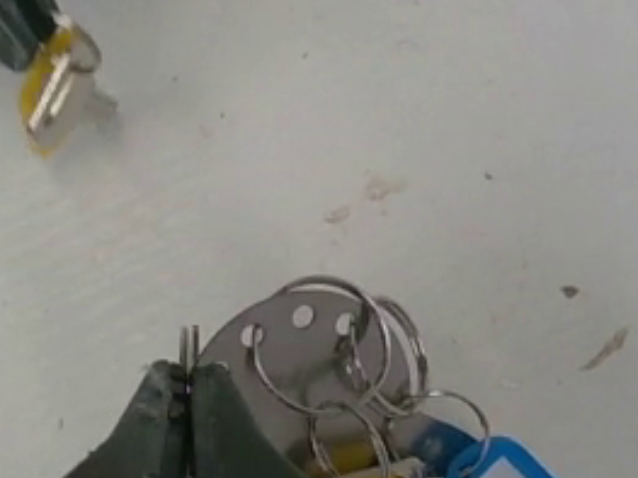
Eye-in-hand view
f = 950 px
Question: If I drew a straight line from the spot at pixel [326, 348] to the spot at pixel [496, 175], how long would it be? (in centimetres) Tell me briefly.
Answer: Best guess: 10.2 cm.

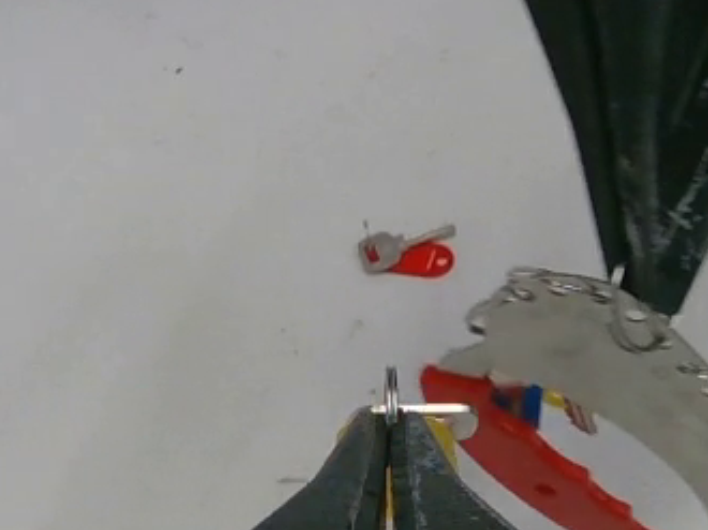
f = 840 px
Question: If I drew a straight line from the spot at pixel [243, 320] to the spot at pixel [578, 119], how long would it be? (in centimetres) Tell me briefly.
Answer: Best guess: 29.4 cm.

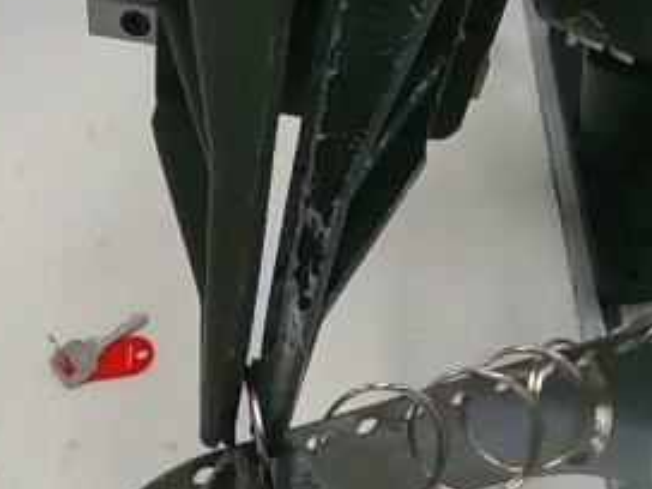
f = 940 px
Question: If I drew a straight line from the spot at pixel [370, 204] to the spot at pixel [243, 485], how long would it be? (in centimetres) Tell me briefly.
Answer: Best guess: 6.8 cm.

